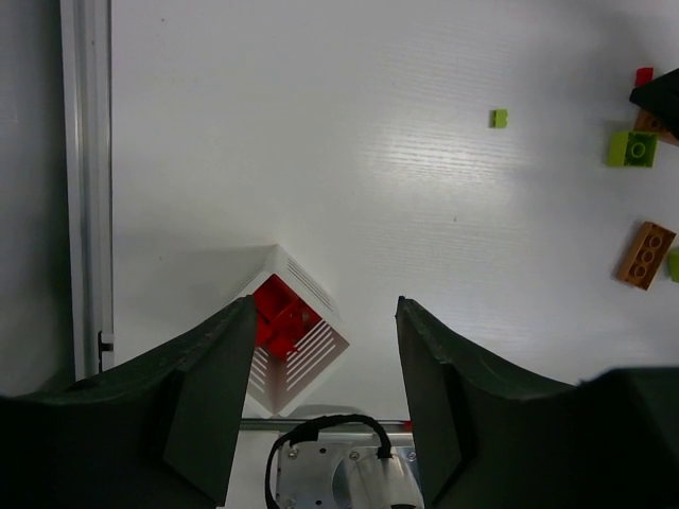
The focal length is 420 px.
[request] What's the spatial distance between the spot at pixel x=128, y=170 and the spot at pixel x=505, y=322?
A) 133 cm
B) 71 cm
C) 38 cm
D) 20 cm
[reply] C
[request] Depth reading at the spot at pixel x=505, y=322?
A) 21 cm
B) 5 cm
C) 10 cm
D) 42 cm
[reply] D
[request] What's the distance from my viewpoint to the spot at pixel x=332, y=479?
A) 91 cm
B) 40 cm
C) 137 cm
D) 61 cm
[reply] B
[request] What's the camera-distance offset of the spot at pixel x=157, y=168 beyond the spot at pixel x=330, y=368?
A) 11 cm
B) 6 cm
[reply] B
